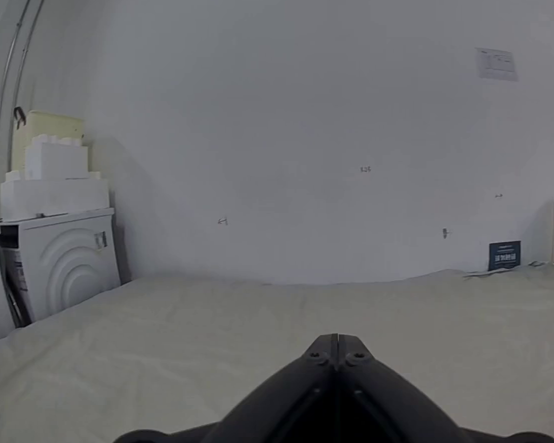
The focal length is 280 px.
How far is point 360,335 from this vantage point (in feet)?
2.180

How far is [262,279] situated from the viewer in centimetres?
128.5

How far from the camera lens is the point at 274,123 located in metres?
1.202

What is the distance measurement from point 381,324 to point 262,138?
89.9cm

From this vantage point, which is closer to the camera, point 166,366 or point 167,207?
point 166,366

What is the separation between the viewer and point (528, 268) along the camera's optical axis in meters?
0.869

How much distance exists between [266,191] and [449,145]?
0.825m

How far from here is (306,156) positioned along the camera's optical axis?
118.2cm

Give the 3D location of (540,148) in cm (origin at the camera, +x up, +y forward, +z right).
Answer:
(34.9, 88.9, 120.9)

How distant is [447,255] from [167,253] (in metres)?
1.346

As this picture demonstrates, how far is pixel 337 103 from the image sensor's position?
112.4cm

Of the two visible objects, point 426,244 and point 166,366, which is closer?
point 166,366

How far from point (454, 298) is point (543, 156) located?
878 mm

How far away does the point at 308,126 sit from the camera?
1.167 meters

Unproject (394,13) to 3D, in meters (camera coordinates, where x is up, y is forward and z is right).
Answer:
(0.980, 1.002, 0.495)

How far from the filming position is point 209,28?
1.232 metres

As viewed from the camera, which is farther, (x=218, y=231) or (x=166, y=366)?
(x=218, y=231)

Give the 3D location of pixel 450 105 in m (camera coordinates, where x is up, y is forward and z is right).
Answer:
(0.511, 0.996, 0.732)

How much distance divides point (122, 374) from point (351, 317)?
0.632m

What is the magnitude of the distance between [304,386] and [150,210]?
1.502 metres

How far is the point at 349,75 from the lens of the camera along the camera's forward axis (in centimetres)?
109.6
